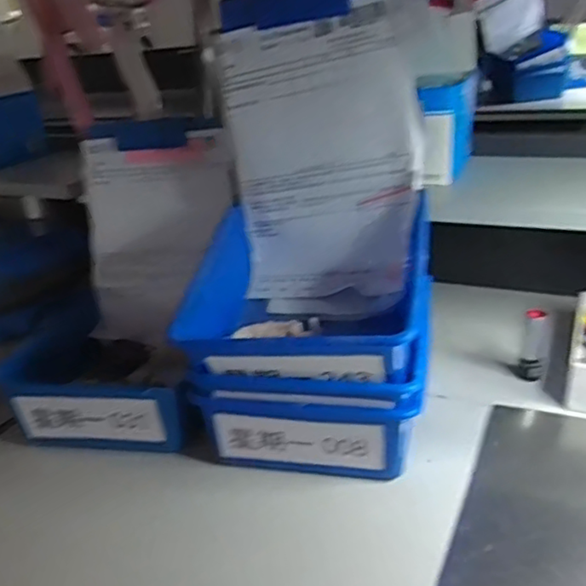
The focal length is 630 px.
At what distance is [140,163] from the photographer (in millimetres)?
581

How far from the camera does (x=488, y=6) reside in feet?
5.619

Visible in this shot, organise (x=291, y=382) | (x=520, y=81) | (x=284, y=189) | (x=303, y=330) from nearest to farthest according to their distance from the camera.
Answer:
(x=291, y=382) → (x=303, y=330) → (x=284, y=189) → (x=520, y=81)

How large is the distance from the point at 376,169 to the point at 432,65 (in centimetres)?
18.9

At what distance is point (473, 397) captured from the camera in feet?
1.641

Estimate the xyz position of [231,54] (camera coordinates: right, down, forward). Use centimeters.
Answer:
(-4.7, -17.5, 47.5)

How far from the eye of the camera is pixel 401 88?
0.445m

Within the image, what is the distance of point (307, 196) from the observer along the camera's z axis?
491 millimetres

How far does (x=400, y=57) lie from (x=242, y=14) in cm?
12.0

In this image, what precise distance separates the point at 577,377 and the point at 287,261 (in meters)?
0.234

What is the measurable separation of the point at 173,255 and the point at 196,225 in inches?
1.52

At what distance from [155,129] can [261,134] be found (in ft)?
0.444

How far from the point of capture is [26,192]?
788 mm

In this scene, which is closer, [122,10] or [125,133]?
[125,133]

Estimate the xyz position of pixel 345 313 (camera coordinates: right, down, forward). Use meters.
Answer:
(0.038, 0.016, 0.470)

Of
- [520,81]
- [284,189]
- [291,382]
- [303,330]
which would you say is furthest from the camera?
[520,81]

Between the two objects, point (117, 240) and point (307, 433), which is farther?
point (117, 240)

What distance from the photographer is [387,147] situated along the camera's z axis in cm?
45.5

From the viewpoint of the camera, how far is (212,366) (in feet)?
1.312

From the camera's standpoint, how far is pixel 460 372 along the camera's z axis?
52.7 centimetres

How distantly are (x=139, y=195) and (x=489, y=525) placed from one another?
40.7cm

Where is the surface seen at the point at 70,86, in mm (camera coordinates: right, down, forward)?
(-226, -207, 639)

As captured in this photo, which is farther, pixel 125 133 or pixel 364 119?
pixel 125 133
